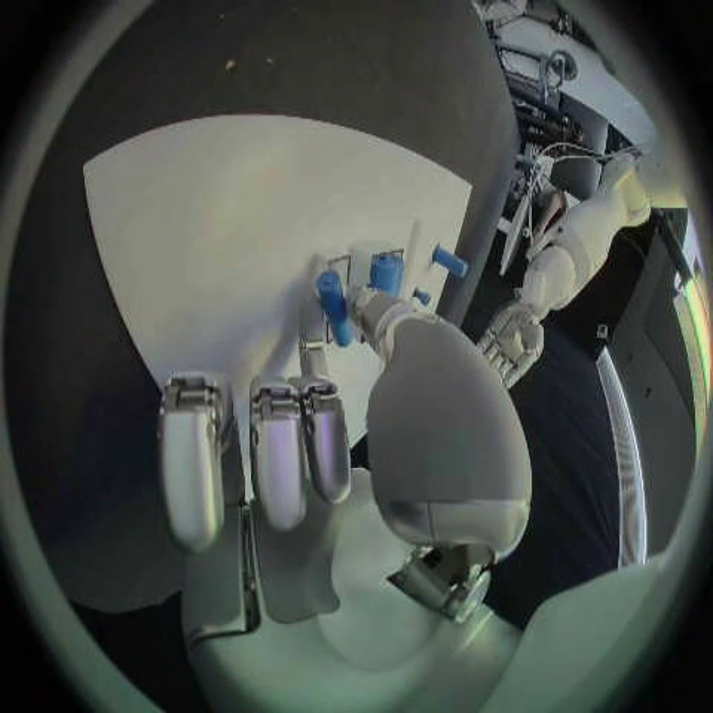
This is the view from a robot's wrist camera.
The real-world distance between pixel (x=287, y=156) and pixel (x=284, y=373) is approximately 12.1 cm.
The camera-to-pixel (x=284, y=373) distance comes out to 15.5 cm.
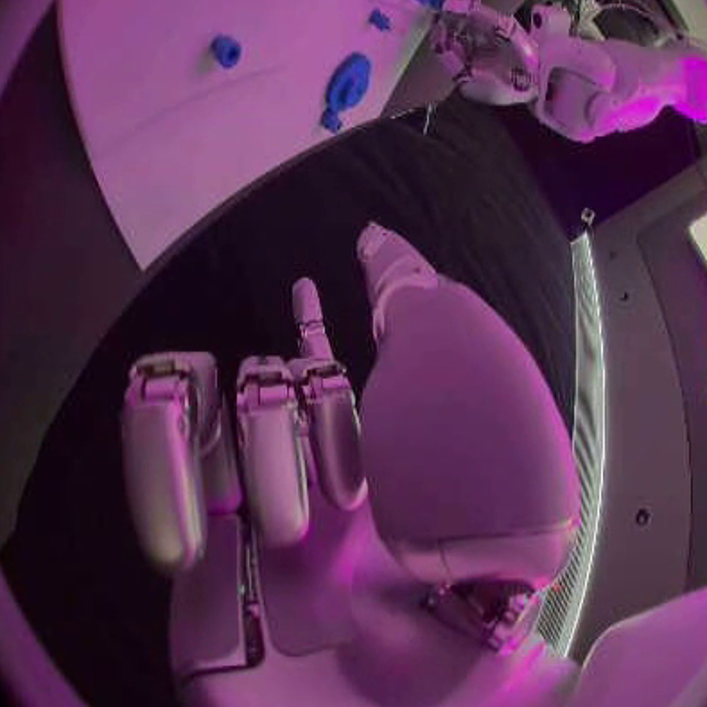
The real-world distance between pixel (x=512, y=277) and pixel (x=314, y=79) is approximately 128.3 cm.
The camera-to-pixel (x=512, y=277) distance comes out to 108.9 cm.
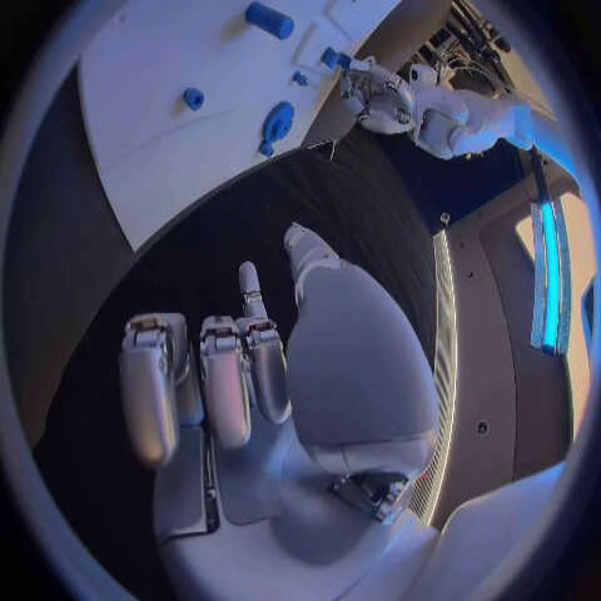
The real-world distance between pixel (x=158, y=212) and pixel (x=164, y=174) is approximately 4.4 cm.
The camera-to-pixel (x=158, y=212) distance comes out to 14.9 cm.
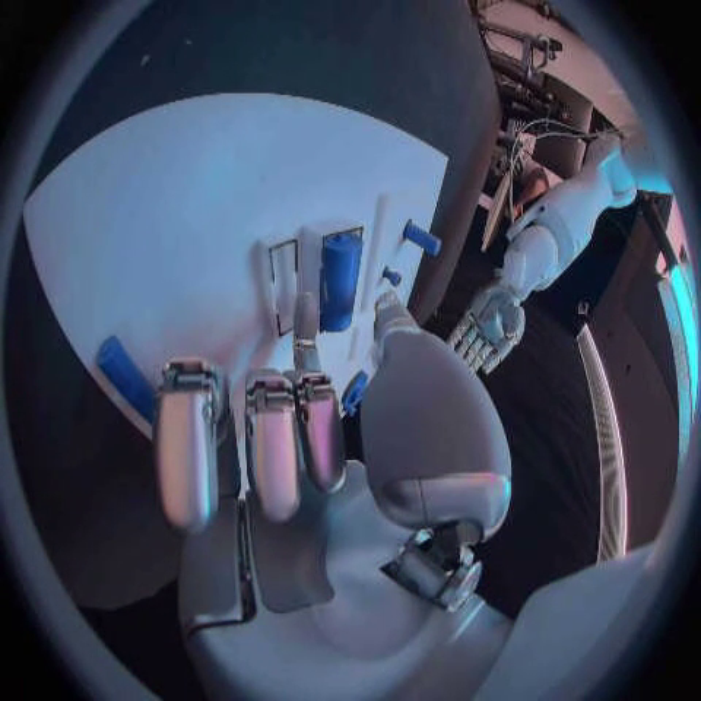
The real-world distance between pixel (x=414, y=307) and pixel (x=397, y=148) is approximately 30.5 cm.
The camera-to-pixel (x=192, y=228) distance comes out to 7.1 cm.
